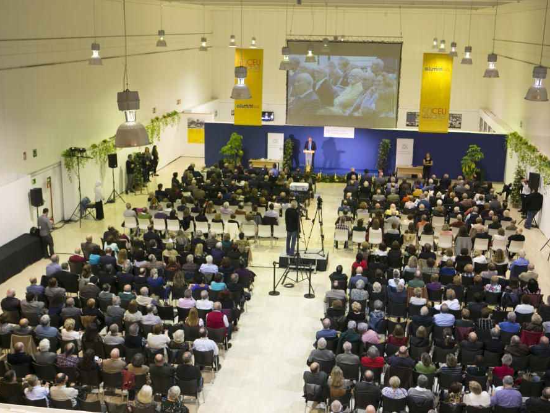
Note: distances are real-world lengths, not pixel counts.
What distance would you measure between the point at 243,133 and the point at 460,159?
9351 mm

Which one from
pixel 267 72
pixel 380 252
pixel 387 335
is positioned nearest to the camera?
pixel 387 335

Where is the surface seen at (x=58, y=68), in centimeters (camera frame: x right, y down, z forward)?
(-624, -398, 1895)

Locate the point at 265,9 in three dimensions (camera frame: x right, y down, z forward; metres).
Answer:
(-0.45, -9.59, 32.00)

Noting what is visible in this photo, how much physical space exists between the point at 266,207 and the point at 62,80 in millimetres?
7071

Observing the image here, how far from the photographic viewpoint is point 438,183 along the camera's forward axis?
23.0 m

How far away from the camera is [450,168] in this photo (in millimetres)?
27795

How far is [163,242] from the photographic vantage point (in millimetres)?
17648

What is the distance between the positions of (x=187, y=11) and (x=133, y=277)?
19.6 m

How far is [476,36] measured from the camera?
31.2 meters

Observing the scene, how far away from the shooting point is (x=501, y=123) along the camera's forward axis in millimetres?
27556

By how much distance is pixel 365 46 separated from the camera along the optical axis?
89.6 ft

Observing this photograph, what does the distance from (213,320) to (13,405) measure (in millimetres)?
4610

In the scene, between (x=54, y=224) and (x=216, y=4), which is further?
(x=216, y=4)

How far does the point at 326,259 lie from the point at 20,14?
993 cm

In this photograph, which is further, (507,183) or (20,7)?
(507,183)

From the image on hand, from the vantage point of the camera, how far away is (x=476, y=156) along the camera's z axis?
2639 centimetres

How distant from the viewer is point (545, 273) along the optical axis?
639 inches

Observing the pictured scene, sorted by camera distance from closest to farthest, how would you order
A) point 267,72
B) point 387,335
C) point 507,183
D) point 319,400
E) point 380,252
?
point 319,400 → point 387,335 → point 380,252 → point 507,183 → point 267,72

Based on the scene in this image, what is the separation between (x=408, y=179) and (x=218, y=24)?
42.7 ft

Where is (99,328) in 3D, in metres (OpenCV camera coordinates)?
(-3.11, 2.16, 11.64)

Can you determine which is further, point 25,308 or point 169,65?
point 169,65

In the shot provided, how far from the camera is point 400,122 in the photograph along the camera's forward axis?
33.0 m
